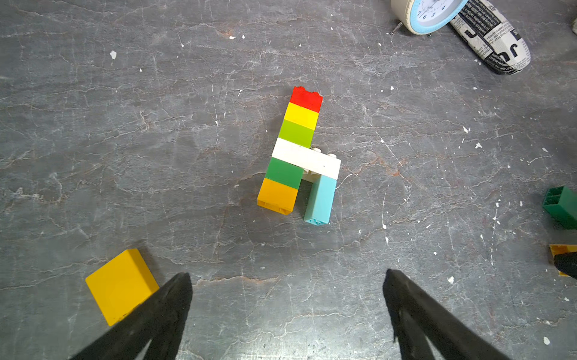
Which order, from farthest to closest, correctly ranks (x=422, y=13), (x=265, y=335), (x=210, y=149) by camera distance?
(x=422, y=13) → (x=210, y=149) → (x=265, y=335)

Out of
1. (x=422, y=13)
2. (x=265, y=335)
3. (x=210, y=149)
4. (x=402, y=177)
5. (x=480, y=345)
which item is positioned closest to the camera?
(x=480, y=345)

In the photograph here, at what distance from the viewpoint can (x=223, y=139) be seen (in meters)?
0.213

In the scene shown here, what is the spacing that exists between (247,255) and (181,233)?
0.063m

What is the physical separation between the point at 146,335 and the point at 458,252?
27.8 cm

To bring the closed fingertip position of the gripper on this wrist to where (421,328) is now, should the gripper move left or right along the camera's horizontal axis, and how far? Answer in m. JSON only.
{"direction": "right", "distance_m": 0.048}

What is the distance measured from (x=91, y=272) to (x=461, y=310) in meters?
0.339

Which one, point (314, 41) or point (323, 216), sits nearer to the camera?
point (323, 216)

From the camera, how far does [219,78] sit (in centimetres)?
23.3

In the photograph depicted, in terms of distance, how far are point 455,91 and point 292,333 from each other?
353mm

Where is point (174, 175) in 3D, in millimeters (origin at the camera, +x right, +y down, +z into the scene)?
(-110, 3, 195)

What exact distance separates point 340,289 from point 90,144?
27.0 cm

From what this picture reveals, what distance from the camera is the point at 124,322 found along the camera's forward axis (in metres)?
0.064

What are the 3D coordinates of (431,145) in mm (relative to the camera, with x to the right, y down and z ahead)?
(181, -31, 253)

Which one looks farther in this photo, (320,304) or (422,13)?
(422,13)

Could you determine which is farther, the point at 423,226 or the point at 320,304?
the point at 423,226

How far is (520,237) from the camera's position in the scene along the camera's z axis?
0.772ft

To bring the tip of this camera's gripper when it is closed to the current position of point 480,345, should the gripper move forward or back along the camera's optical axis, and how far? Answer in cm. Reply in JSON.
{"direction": "back", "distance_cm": 3.9}

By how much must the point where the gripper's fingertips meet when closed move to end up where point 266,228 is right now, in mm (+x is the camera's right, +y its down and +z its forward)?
(-21, 1, 99)

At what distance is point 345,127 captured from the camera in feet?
0.789

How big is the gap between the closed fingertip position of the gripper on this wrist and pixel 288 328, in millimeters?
109

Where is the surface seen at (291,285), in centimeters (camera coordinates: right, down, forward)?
(0.3, 9.6, 18.4)

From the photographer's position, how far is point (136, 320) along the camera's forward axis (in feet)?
0.214

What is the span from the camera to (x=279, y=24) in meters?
0.270

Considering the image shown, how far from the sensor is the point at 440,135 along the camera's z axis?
0.260m

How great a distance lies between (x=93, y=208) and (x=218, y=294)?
0.131 m

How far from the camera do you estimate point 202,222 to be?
0.187 meters
